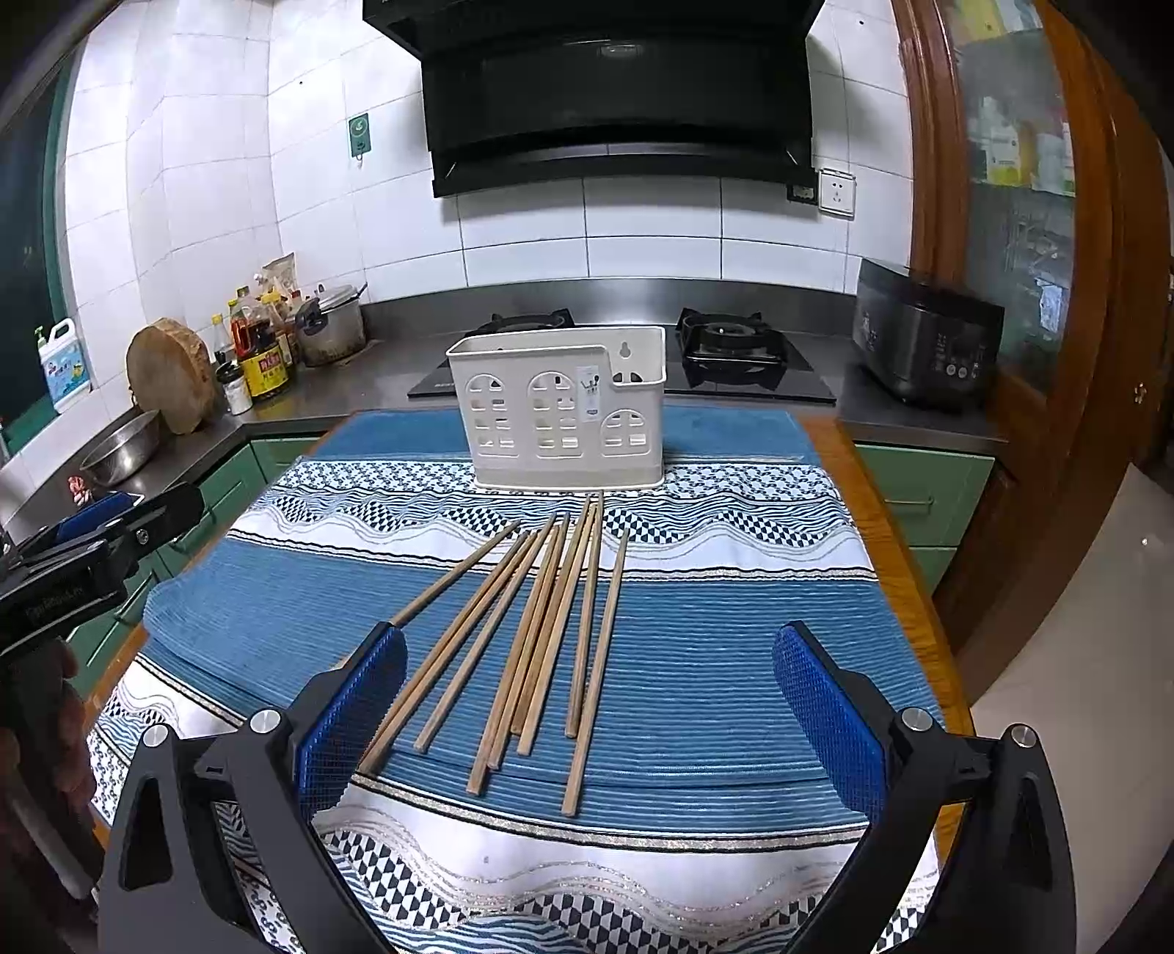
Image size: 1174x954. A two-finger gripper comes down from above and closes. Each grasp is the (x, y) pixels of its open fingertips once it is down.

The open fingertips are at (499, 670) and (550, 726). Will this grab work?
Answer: No

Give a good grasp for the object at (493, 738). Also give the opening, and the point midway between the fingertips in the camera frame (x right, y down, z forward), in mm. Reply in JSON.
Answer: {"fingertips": [[491, 670], [567, 684]], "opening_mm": 51, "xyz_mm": [-36, 113, 272]}

